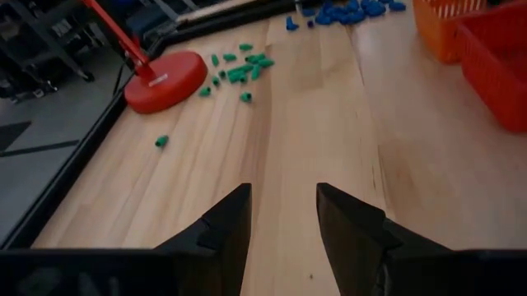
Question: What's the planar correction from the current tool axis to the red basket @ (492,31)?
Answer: Right 20.7 centimeters / up 7.6 centimeters

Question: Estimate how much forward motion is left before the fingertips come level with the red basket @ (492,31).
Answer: Approximately 18.0 centimeters

